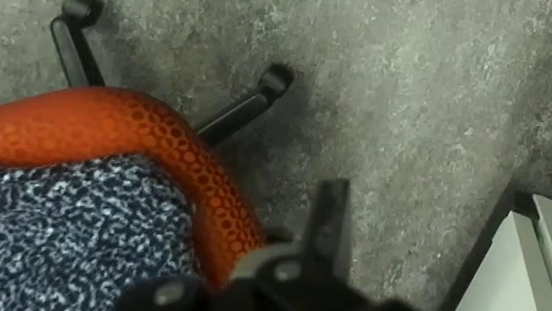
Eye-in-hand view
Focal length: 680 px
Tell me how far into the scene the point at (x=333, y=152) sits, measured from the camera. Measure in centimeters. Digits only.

126.9

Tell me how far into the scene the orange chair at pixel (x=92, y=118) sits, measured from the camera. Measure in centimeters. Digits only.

75.4

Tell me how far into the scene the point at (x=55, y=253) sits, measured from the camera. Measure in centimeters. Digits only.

73.6

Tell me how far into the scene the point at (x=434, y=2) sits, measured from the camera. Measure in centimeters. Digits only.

111.1

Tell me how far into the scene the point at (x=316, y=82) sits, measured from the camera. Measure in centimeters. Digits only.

122.1

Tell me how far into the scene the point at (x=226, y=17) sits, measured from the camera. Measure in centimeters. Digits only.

121.1

